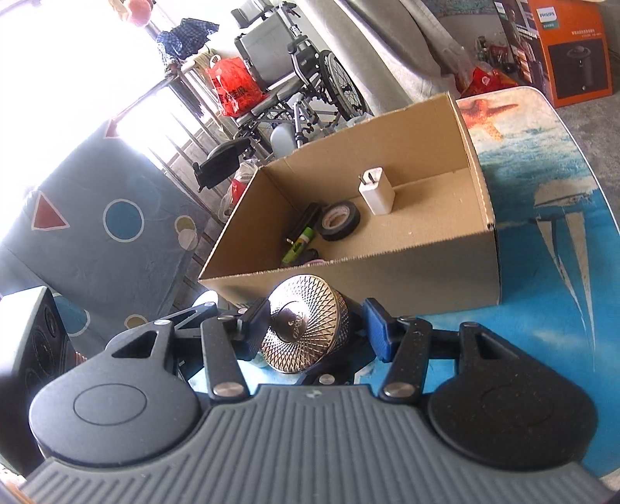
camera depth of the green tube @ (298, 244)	44.2 cm
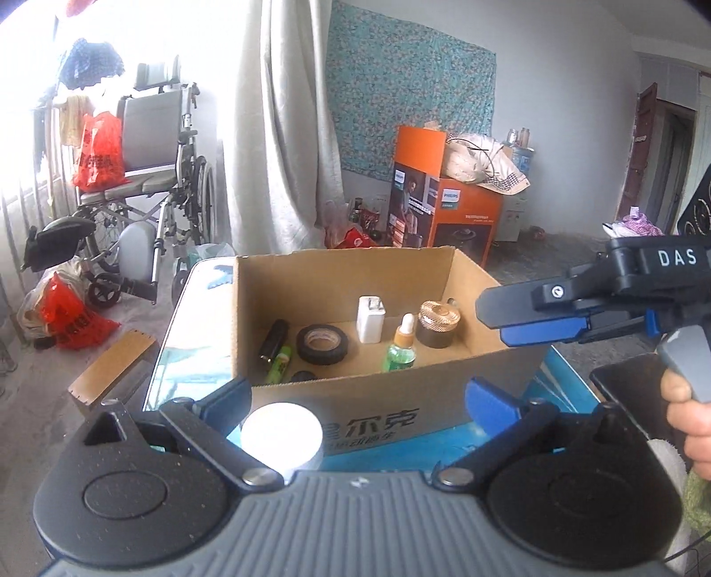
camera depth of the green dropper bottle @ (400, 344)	35.1 cm
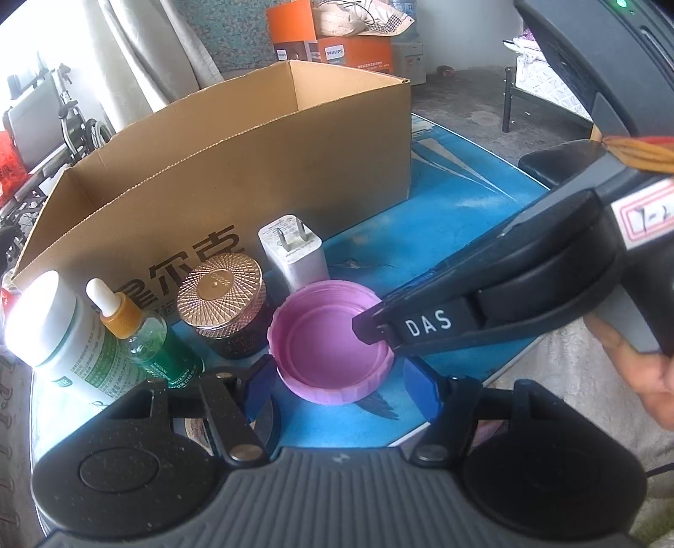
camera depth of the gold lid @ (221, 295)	17.2 cm
